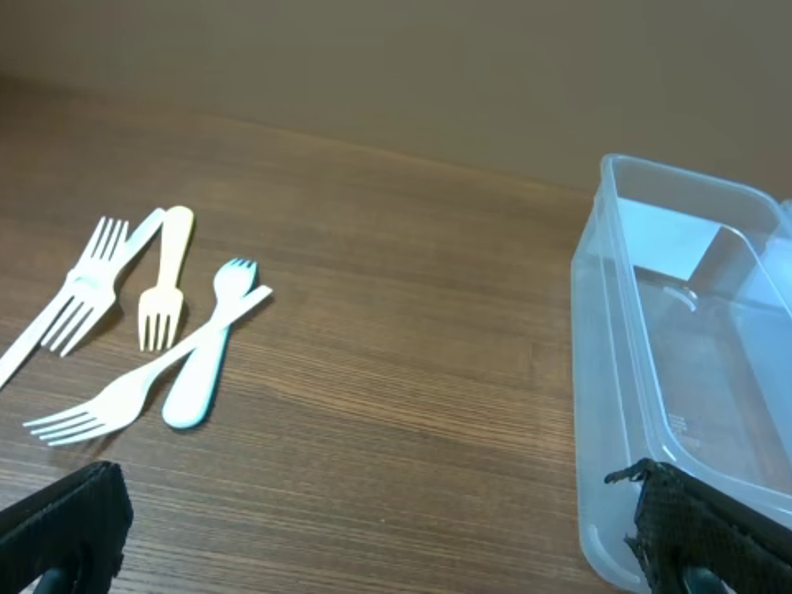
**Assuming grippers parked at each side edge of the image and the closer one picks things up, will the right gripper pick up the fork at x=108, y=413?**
no

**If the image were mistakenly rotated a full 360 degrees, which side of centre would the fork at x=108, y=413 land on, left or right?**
left

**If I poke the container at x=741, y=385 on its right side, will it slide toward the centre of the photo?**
yes

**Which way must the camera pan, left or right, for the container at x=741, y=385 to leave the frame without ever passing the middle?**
left

